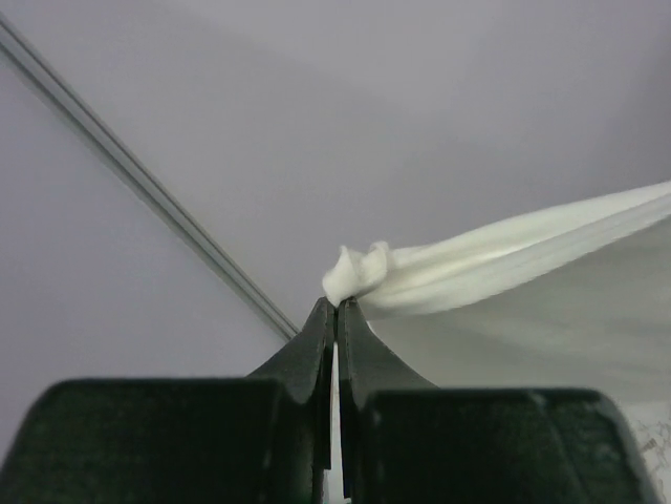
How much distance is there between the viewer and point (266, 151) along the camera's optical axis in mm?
643

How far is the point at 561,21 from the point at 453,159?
23.6 centimetres

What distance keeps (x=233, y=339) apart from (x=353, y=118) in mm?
433

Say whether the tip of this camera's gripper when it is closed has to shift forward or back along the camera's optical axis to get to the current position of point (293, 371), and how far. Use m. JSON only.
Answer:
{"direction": "back", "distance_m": 0.068}

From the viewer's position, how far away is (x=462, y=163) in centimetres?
69.4

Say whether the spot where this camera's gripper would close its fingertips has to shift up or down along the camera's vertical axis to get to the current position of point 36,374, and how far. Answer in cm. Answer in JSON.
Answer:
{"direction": "down", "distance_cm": 16.2}

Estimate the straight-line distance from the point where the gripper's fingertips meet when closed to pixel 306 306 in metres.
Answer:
0.74

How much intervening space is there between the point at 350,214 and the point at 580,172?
0.42 metres

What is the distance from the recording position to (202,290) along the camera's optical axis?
0.71 metres

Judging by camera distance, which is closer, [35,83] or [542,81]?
[35,83]

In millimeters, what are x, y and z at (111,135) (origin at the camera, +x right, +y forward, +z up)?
(-341, 604, 174)

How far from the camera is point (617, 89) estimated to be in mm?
638

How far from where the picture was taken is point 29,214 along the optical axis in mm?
577

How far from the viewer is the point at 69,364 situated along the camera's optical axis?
0.61 meters

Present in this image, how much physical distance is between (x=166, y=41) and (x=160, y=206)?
25.5 cm

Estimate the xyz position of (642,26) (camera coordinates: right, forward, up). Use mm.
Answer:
(429, 581, 323)

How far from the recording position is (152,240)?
65.0 cm

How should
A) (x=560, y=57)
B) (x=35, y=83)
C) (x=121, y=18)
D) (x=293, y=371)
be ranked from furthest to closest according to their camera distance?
(x=560, y=57) → (x=35, y=83) → (x=121, y=18) → (x=293, y=371)

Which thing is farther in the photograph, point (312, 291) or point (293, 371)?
point (312, 291)

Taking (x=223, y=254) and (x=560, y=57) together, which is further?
(x=223, y=254)

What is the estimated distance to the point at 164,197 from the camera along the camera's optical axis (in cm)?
67.0

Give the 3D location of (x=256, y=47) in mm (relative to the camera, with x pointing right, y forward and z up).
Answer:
(-114, 546, 275)

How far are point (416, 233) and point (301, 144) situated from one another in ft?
0.93

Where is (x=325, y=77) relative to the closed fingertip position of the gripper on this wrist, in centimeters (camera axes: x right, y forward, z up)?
(-2.1, 43.0, 26.8)

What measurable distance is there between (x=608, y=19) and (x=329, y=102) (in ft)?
1.33

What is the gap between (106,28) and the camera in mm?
515

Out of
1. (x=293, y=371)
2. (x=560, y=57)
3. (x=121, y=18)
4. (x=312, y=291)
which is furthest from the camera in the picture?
(x=312, y=291)
